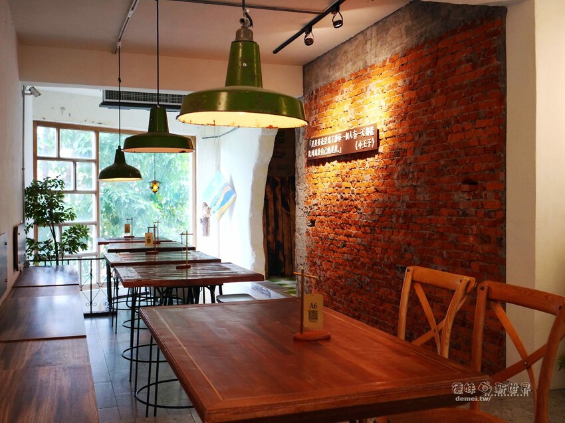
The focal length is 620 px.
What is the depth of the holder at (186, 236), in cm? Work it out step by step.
Edges: (183, 231), (183, 269)
Physical size ≈ 21.7 cm
Apparent size = 269 - 231 = 38 px
Distance from the camera = focal length * physical size / apparent size = 620 * 21.7 / 38 = 354.1 cm
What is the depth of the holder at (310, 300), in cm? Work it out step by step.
Edges: (303, 266), (302, 341)
Physical size ≈ 22.2 cm
Apparent size = sqrt((303 - 302)^2 + (341 - 266)^2) = 75 px
Distance from the camera = focal length * physical size / apparent size = 620 * 22.2 / 75 = 183.5 cm
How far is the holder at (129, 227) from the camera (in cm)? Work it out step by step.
Edges: (128, 217), (129, 237)
Physical size ≈ 20.2 cm
Apparent size = sqrt((129 - 128)^2 + (237 - 217)^2) = 20 px
Distance from the camera = focal length * physical size / apparent size = 620 * 20.2 / 20 = 626.2 cm
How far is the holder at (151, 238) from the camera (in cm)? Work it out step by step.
Edges: (150, 226), (152, 254)
Physical size ≈ 21.2 cm
Apparent size = sqrt((152 - 150)^2 + (254 - 226)^2) = 28 px
Distance from the camera = focal length * physical size / apparent size = 620 * 21.2 / 28 = 469.4 cm
